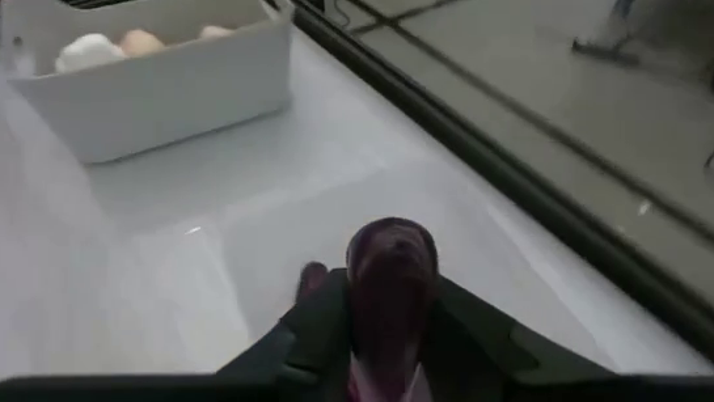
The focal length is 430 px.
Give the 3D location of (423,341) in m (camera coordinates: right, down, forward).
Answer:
(0.015, 0.031, 0.094)

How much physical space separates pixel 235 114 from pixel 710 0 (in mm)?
2902

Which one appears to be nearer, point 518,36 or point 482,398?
point 482,398

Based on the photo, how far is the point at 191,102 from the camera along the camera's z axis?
0.304 meters

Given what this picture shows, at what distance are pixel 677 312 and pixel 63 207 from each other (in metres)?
0.393

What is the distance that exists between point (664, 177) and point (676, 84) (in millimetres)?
652

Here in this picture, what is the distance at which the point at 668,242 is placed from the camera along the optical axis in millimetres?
1343

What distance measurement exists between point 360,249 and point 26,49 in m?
0.343

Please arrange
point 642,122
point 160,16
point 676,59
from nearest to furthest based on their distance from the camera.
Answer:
point 160,16 < point 642,122 < point 676,59

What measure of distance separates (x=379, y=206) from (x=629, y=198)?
1.475m

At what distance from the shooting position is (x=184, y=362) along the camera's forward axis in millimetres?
224

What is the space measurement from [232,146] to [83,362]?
0.591ft

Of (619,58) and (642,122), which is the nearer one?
(642,122)

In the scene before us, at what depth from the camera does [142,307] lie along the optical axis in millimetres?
244

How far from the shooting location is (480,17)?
2.290 m

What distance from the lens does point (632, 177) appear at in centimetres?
152.7

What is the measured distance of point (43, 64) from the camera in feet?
1.049

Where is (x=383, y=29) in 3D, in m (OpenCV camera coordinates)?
(0.131, -0.878, 2.197)

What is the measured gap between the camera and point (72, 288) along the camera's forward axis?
250 millimetres

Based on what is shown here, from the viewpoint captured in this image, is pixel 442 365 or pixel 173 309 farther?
pixel 173 309

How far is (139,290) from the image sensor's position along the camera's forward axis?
9.88 inches

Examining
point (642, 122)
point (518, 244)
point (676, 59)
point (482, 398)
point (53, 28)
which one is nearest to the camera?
point (482, 398)

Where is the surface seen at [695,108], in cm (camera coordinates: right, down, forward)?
(139.7, -38.4, 179.9)
